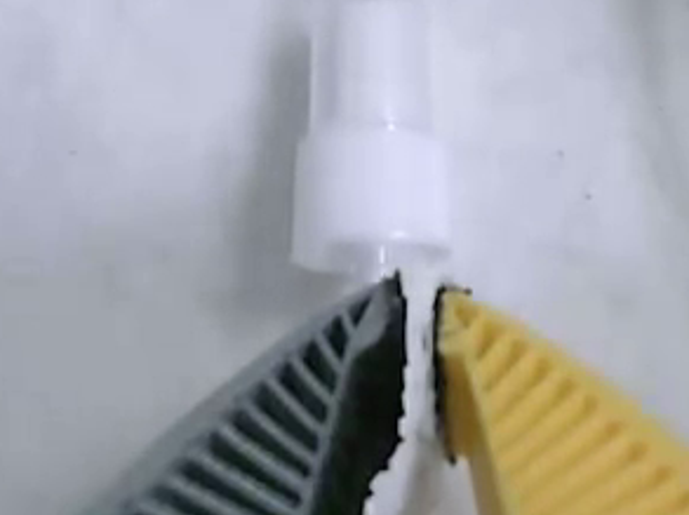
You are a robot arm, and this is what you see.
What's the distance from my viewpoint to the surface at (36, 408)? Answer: approx. 16.3 cm
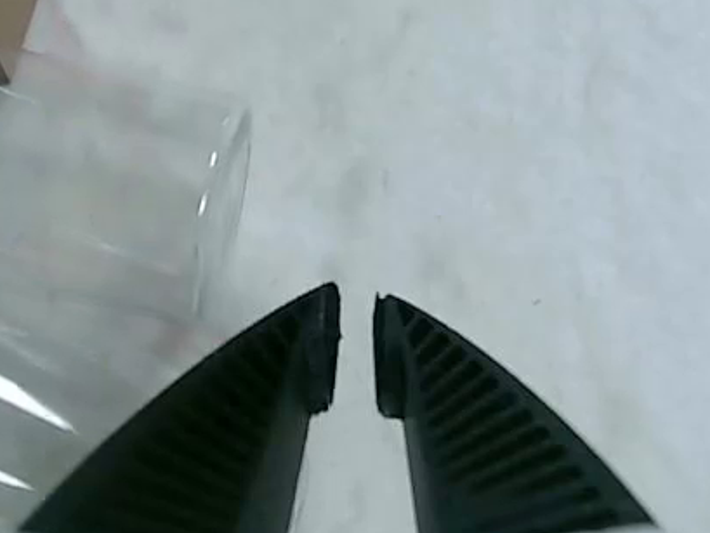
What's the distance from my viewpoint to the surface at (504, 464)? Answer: approx. 9.5 cm
